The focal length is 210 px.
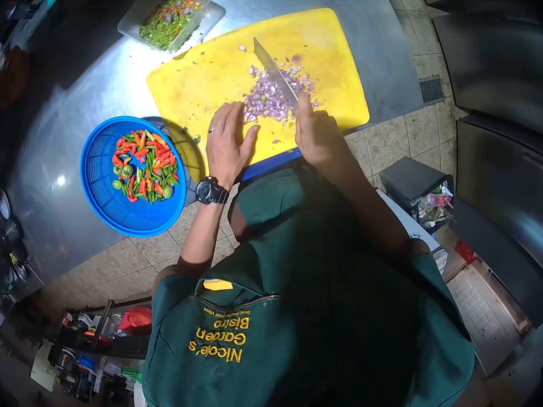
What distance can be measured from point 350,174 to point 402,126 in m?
1.394

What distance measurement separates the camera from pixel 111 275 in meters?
1.600

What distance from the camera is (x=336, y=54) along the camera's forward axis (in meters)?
0.366

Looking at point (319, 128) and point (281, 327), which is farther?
point (319, 128)

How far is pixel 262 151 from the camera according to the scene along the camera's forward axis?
18.00 inches

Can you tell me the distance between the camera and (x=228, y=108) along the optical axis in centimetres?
37.9

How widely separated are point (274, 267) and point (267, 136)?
0.299 m

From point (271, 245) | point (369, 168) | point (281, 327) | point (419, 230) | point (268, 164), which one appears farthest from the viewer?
point (369, 168)

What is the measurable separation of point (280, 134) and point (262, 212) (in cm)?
17.4

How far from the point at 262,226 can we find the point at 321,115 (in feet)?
0.750

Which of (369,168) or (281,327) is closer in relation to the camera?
(281,327)

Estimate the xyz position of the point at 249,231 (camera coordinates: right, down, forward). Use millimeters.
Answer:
(-44, 55, 415)

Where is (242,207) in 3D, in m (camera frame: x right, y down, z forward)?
(-0.064, 0.008, 0.462)

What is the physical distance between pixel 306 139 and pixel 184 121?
0.271 meters

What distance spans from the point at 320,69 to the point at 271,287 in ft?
1.399

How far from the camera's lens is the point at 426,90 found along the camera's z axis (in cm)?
114.9

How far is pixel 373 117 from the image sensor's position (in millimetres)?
458

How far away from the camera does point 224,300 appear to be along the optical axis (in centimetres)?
25.0

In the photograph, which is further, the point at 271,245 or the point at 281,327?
the point at 271,245

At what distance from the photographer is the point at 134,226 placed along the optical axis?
0.427 m

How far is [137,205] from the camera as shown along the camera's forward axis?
0.464m

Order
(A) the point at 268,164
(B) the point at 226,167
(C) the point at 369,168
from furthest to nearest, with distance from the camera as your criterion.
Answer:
(C) the point at 369,168, (A) the point at 268,164, (B) the point at 226,167

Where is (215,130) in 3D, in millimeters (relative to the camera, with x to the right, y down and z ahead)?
(-107, -140, 378)
